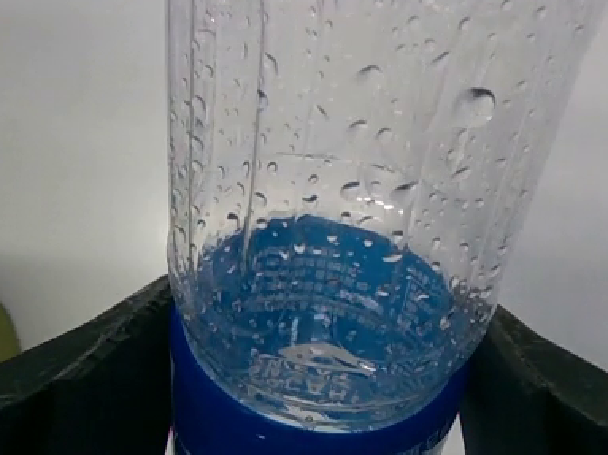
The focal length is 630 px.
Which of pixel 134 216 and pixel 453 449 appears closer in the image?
pixel 453 449

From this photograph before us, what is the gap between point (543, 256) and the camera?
402 millimetres

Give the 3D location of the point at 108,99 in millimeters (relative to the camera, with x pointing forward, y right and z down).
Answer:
(451, -138, -91)

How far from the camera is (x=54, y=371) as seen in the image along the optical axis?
9.1 centimetres

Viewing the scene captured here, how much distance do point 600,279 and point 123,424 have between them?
0.37 metres

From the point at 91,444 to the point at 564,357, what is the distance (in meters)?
0.07

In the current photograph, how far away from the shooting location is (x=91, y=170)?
1.486 feet

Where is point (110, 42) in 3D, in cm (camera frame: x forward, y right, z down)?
(45.1, -13.7, -13.2)

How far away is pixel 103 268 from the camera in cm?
45.0

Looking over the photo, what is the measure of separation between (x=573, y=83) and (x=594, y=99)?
0.02m

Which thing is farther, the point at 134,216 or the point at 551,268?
the point at 134,216

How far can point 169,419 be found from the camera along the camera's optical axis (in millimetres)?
135

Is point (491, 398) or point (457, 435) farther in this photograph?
point (457, 435)

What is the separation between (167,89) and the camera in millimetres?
442

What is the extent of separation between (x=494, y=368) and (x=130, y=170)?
380mm

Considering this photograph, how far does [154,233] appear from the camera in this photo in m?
0.45

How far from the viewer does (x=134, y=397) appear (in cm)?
11.3

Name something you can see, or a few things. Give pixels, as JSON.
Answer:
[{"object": "blue-labelled bottle", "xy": [362, 202]}]
